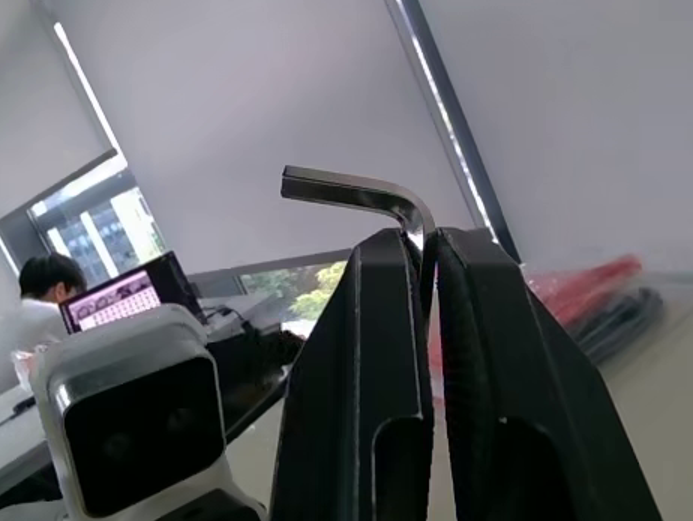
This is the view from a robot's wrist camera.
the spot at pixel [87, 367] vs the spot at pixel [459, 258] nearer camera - the spot at pixel [459, 258]
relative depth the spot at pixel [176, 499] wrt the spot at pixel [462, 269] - 0.100 m
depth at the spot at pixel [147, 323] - 0.169 m
